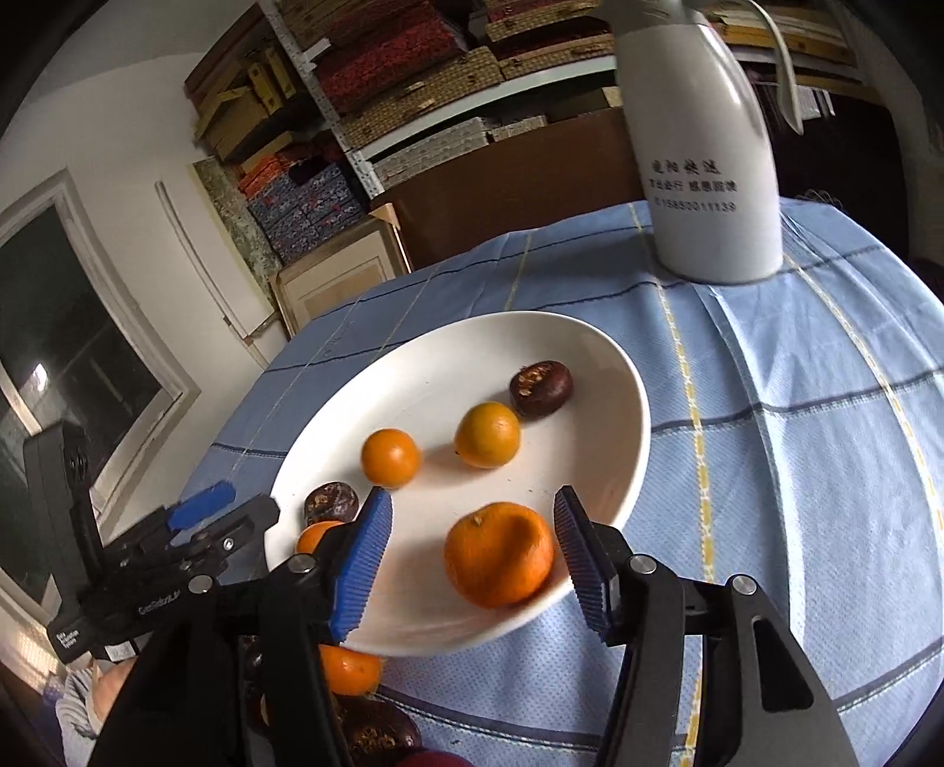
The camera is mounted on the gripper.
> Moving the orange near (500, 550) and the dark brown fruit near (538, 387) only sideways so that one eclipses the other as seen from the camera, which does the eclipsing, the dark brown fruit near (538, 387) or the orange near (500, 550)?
the orange
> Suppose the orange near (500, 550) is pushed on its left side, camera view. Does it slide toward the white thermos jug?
yes
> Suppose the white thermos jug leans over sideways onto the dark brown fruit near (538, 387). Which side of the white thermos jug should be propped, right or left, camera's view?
left
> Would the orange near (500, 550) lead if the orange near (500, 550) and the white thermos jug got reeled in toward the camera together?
yes
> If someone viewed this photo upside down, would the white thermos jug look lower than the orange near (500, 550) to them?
yes
